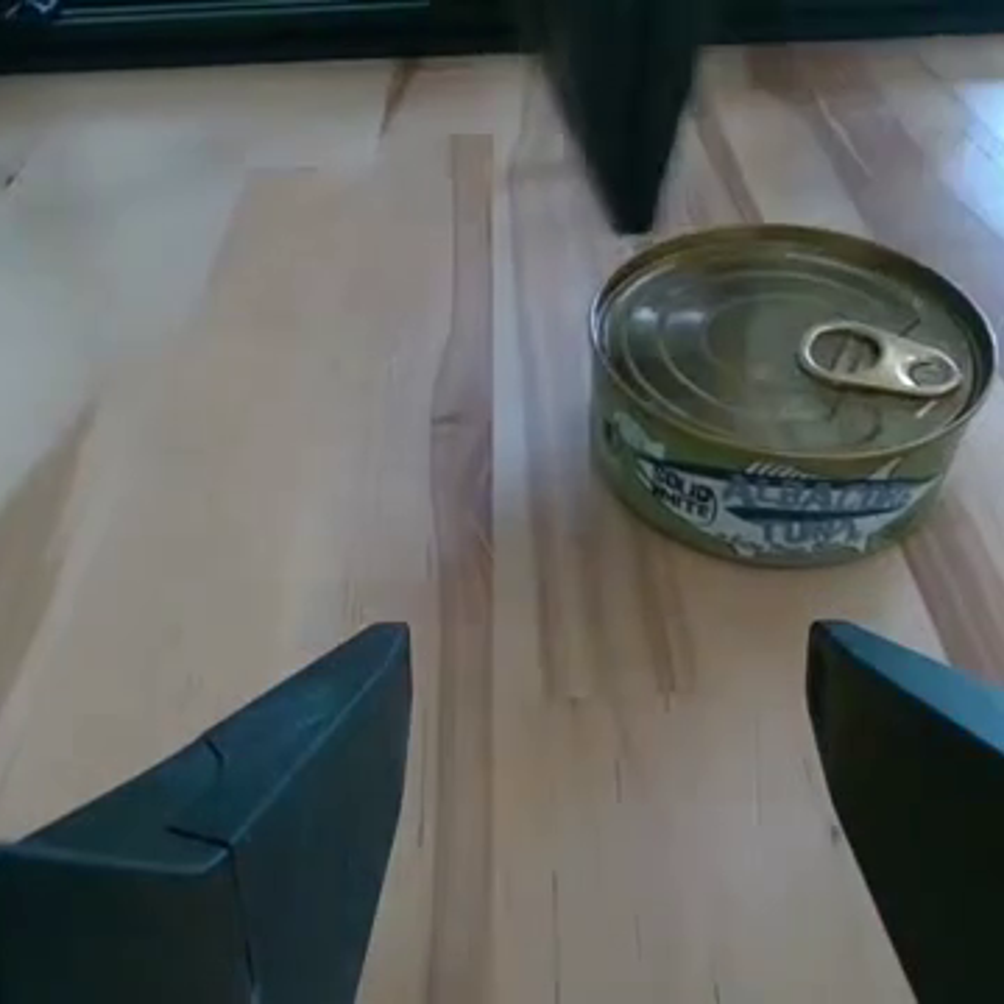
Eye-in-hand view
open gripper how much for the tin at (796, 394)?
7.9 centimetres
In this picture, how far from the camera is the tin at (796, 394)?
18.2 centimetres
